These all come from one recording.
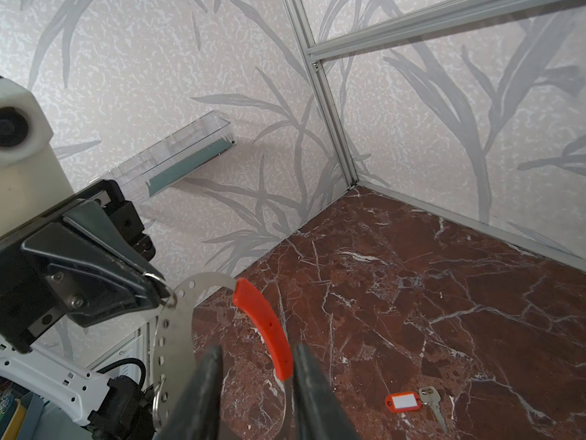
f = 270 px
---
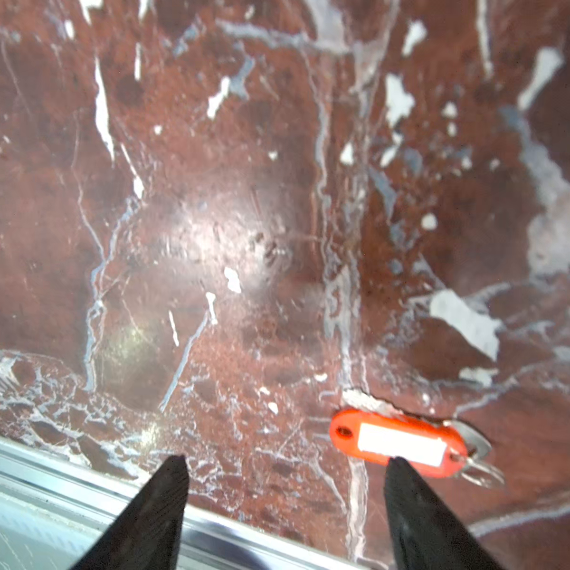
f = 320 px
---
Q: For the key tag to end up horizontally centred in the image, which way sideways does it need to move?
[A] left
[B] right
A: A
